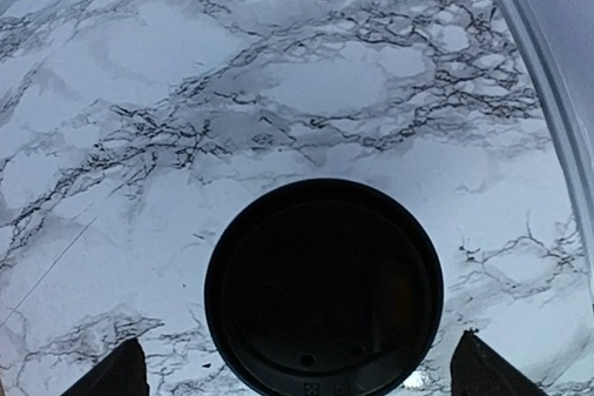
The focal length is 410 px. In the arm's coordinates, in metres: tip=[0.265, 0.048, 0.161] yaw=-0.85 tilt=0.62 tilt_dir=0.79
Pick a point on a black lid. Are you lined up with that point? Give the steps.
Black lid: pixel (324, 286)
Spot straight below the gripper: (304, 330)
Offset right in the image ~ 0.007 m
Offset up in the image ~ 0.015 m
Image right, in the arm's axes = (cos(yaw), sin(yaw)) = (cos(-0.85), sin(-0.85)) = (0.660, -0.751)
Image up, in the arm's axes = (-sin(yaw), cos(yaw)) = (0.751, 0.660)
Move = offset right * image right + offset up * image up = 0.007 * (0.660, -0.751) + 0.015 * (0.751, 0.660) = (0.016, 0.005) m
Target = tip + move = (0.265, 0.048) + (0.016, 0.005) = (0.281, 0.053) m
Distance to move = sqrt(0.016**2 + 0.005**2) = 0.017 m
Lined up (within 0.02 m)? 0.017 < 0.02, so yes
